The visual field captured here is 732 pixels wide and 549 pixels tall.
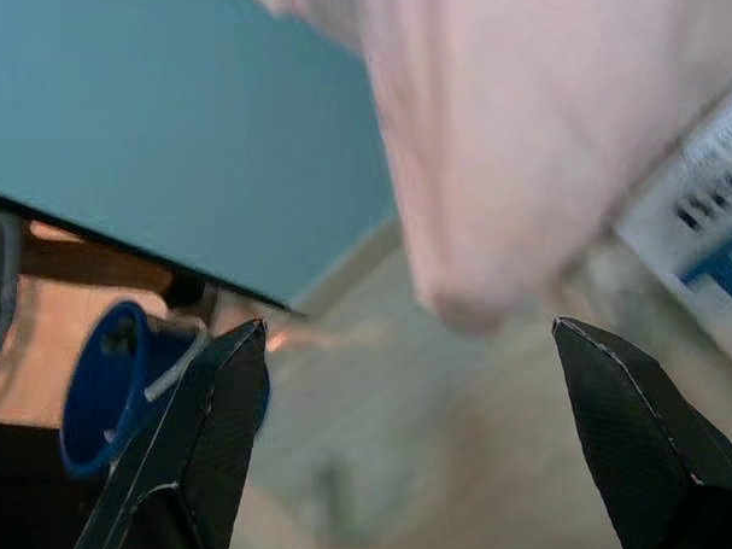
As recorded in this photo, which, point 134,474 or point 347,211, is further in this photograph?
point 347,211

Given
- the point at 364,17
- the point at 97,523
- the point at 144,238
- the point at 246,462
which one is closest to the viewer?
the point at 97,523

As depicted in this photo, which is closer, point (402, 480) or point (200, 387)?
point (200, 387)

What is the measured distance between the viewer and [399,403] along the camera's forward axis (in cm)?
82.0

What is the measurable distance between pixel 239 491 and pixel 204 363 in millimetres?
24

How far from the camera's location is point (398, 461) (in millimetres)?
793

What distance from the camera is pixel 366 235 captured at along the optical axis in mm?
862

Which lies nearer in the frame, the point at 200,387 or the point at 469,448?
the point at 200,387

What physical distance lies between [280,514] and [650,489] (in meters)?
0.948

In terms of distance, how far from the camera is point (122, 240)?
727 mm

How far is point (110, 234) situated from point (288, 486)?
551 millimetres

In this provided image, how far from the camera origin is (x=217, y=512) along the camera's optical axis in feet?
0.255

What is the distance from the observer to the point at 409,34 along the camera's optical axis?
0.197 metres

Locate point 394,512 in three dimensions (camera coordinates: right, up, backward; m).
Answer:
(0.046, -0.379, -0.774)

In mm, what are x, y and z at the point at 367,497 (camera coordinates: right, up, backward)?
(2, -368, -802)

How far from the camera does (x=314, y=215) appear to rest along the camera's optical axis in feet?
2.603

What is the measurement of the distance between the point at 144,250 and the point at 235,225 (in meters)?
0.147

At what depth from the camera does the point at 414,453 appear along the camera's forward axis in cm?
78.4

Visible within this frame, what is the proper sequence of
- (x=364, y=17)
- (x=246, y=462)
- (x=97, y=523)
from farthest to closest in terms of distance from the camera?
(x=364, y=17)
(x=246, y=462)
(x=97, y=523)

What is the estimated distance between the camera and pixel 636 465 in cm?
7.9

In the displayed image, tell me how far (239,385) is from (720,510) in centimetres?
7.9

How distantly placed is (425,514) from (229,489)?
0.763 meters

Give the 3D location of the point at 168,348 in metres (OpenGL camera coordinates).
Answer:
(-0.350, -0.130, -0.857)
